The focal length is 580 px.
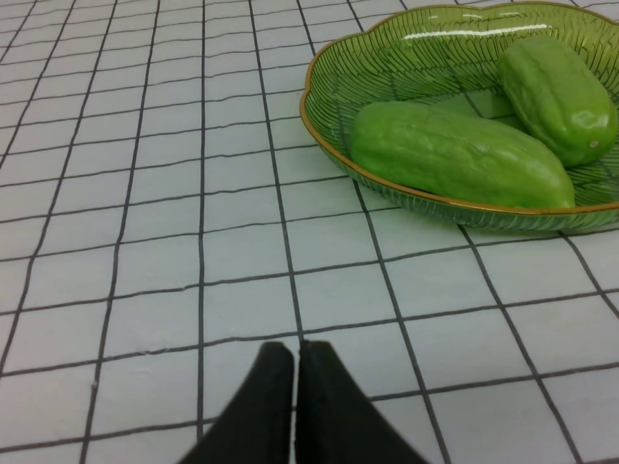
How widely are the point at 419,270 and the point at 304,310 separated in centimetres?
6.5

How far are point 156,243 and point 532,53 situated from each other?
0.261 m

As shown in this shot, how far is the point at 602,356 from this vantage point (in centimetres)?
26.3

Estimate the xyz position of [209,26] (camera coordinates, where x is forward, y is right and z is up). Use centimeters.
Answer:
(55.7, -9.6, 19.7)

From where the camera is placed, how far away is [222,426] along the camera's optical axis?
0.082m

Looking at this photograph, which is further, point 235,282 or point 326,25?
point 326,25

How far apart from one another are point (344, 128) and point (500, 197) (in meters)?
0.129

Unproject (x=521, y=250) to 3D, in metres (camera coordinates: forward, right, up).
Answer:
(0.313, 0.112, -0.010)

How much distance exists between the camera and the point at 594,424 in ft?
0.785

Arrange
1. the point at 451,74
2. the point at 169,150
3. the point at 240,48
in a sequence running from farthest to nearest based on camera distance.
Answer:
the point at 240,48 → the point at 451,74 → the point at 169,150

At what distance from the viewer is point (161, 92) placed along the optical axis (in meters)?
0.465

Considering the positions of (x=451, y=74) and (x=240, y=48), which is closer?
(x=451, y=74)

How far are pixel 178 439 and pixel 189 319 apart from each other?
6.4cm

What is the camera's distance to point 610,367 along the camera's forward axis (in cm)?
25.8

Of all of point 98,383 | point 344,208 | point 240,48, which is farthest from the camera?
point 240,48

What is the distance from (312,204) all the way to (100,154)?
16.2 centimetres

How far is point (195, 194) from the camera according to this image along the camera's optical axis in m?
0.363

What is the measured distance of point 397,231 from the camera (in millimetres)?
329

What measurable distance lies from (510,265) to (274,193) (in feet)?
0.469

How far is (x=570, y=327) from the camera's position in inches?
10.83

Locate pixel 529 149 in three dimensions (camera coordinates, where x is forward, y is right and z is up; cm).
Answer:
(30.2, 11.1, 4.2)

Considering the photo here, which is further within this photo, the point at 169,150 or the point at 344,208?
the point at 169,150

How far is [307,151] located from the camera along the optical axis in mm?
392
